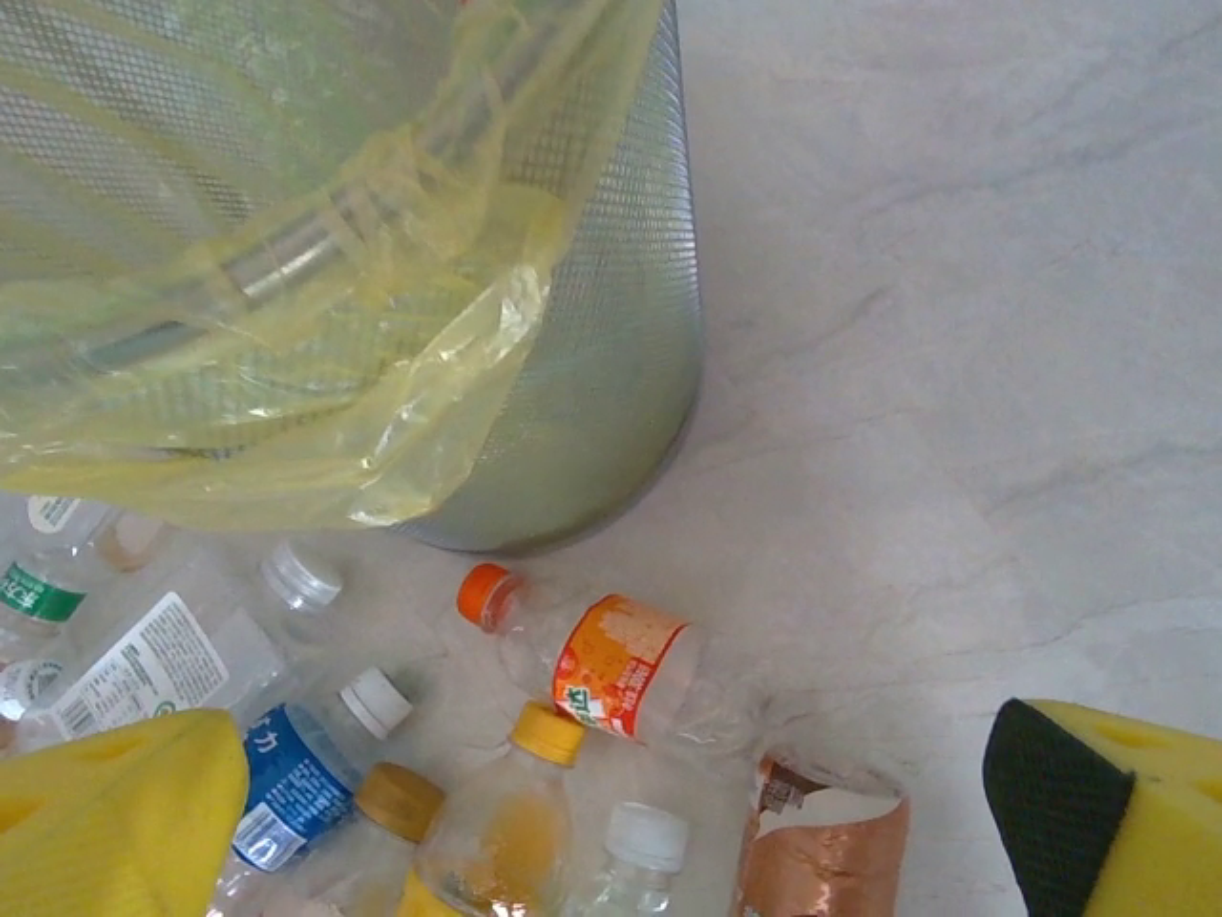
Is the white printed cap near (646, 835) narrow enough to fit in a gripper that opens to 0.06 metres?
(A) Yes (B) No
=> A
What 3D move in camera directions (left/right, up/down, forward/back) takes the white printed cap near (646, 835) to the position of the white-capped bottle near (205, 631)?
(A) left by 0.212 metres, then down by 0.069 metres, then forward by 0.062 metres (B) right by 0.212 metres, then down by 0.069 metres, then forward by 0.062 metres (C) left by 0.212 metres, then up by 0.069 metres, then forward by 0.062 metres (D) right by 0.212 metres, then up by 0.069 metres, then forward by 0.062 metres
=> C
